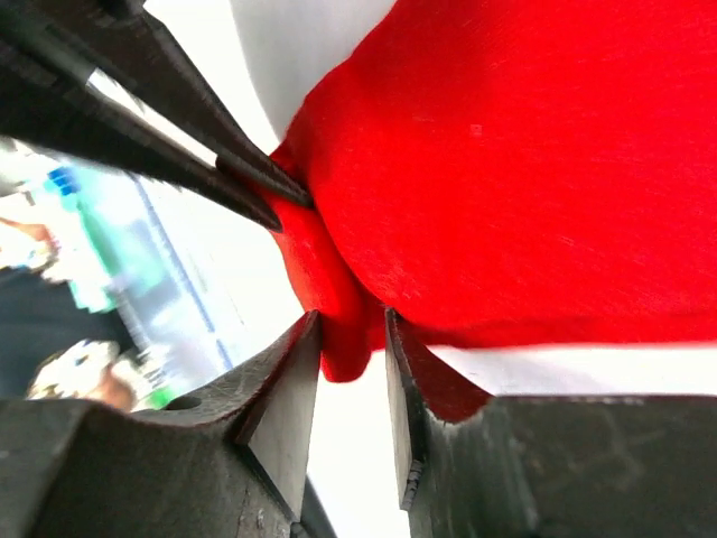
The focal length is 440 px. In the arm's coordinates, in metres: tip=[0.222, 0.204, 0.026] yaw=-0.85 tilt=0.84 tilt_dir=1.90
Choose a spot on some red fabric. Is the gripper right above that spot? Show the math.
Red fabric: at (506, 159)
Where the gripper would land: (351, 321)
Error right in the image ≈ 0.040 m
Error up in the image ≈ 0.064 m
Image right, in the arm's axes = (cos(yaw), sin(yaw)) = (cos(-0.85), sin(-0.85)) = (0.660, -0.751)
Image up, in the arm's axes = (-sin(yaw), cos(yaw)) = (0.751, 0.660)
Move = error right × image right + error up × image up = 0.040 × (0.660, -0.751) + 0.064 × (0.751, 0.660) = (0.074, 0.012) m
Target = tip + move = (0.222, 0.204) + (0.074, 0.012) = (0.296, 0.216) m
Length of the move = √(0.074² + 0.012²) = 0.075 m
Lined up (within 0.02 m)? 0.075 ≥ 0.02, so no
